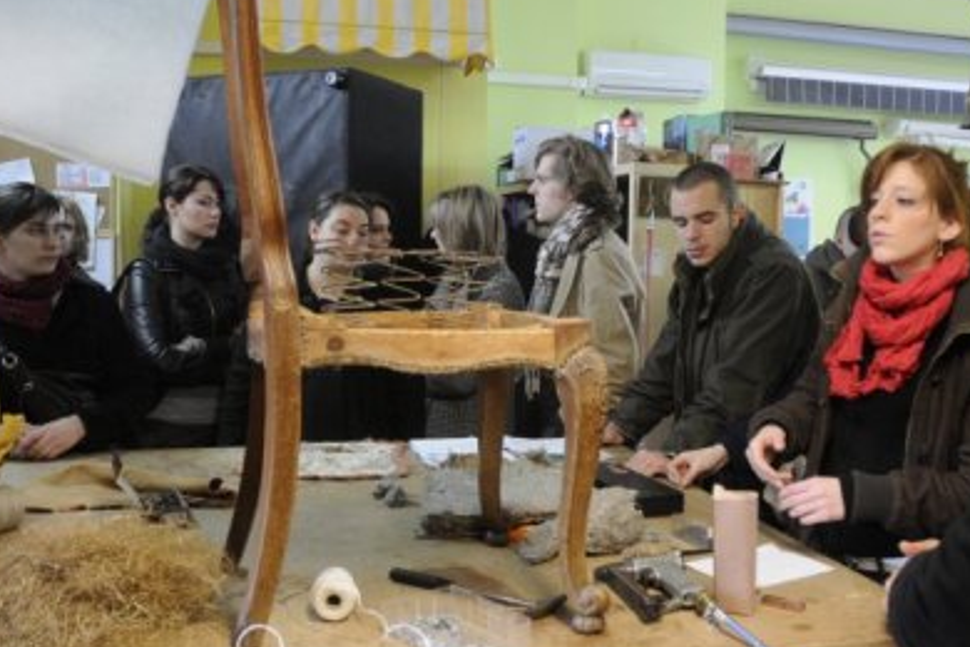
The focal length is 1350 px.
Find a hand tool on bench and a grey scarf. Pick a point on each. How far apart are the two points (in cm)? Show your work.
Hand tool on bench: pixel (476, 593), depth: about 192.0 cm
Grey scarf: pixel (560, 250), depth: about 370.0 cm
Offset in the image plane: about 61.8 cm
Depth offset = 370.0 - 192.0 = 178.0 cm
Straight-line distance = sqrt(offset in the image plane^2 + depth offset^2) = sqrt(61.8^2 + 178.0^2) = 188.4 cm
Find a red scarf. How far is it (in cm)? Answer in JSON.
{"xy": [891, 324], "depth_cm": 232.2}
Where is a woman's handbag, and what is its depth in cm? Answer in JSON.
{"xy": [41, 386], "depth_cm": 289.9}
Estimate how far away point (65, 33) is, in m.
2.142
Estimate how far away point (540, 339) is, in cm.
184.9
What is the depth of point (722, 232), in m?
3.178
